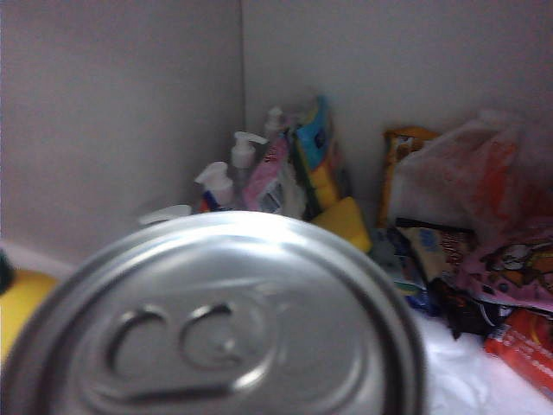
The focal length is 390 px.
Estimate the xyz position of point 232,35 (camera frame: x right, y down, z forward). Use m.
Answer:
(-0.063, -0.221, 0.510)

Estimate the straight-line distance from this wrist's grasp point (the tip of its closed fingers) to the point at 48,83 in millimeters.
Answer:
231

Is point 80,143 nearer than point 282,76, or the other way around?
point 80,143

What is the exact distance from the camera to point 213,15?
1.484 feet

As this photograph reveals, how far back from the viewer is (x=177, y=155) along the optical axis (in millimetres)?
407

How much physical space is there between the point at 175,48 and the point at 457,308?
1.237 ft

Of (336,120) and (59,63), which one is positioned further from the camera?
(336,120)

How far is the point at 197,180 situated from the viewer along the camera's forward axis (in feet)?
1.270

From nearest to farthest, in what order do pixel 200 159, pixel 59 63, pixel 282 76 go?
1. pixel 59 63
2. pixel 200 159
3. pixel 282 76

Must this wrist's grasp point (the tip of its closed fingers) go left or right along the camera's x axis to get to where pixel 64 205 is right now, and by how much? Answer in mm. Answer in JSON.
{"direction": "left", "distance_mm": 140}

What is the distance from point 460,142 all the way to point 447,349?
26.0cm

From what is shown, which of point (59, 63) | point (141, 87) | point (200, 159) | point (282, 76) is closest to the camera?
point (59, 63)

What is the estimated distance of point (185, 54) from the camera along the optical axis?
1.317 ft

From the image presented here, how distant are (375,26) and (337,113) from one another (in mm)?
121

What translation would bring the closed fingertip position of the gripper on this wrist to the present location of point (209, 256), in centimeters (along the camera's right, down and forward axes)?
(-2.8, -1.1, 10.8)

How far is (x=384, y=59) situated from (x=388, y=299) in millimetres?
404

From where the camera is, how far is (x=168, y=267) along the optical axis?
0.643 ft

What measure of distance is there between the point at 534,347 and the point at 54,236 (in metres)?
0.391

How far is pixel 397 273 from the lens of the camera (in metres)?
0.430

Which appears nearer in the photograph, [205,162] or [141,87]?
[141,87]

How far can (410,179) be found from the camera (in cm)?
51.1

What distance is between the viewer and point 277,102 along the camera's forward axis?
58.0 centimetres

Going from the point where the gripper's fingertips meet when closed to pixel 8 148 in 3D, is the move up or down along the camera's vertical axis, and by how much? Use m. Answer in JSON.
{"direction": "up", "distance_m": 0.070}

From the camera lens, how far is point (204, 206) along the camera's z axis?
36.4 centimetres

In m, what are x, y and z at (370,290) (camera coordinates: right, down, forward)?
(0.045, 0.043, 0.201)

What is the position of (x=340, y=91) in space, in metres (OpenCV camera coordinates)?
(0.083, -0.160, 0.548)
